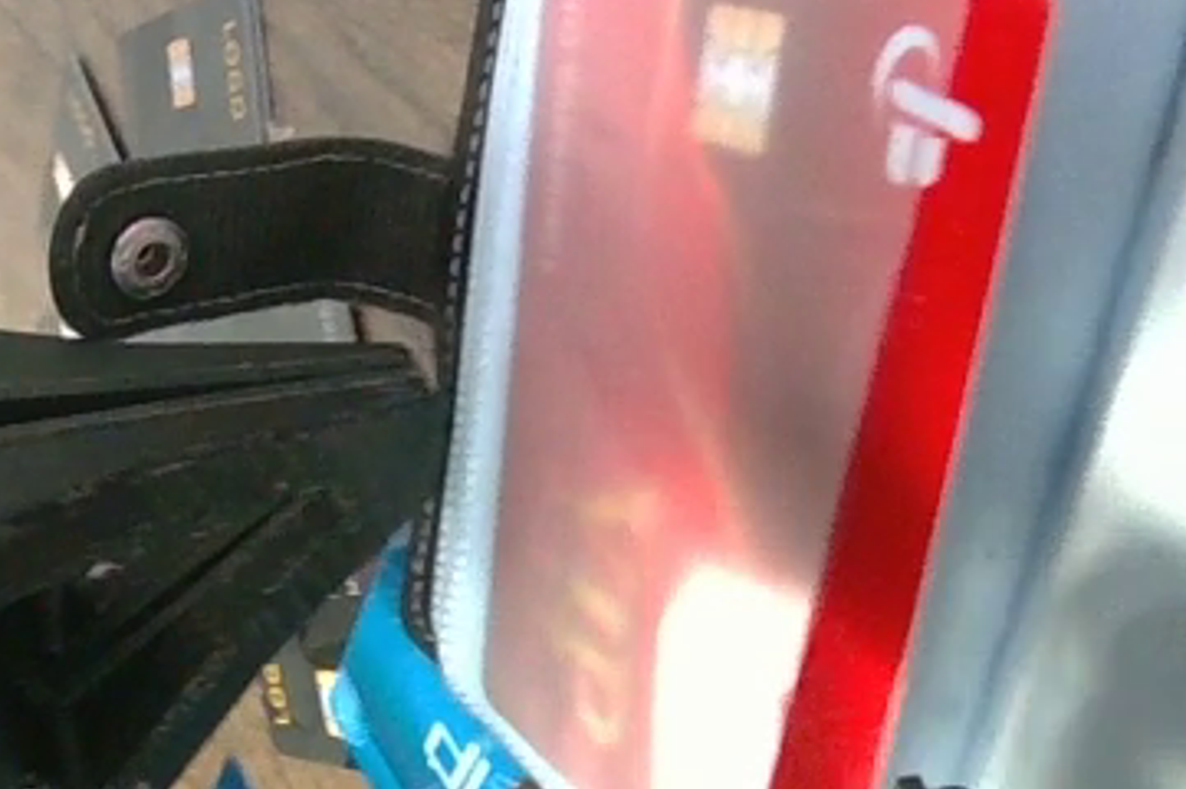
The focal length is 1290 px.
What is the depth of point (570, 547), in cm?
12.9
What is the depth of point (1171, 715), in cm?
8.4
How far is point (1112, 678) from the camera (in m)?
0.087
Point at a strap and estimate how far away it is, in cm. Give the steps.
Position in the image: (179, 238)
Endpoints: (49, 246), (446, 224)
Apparent size = √((446 − 49)² + (246 − 224)²) = 398 px
Actual size ≈ 4.6 cm
Depth = focal length × actual size ÷ apparent size = 1290 × 4.6 ÷ 398 = 14.9 cm
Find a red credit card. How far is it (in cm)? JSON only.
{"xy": [776, 119], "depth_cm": 9.9}
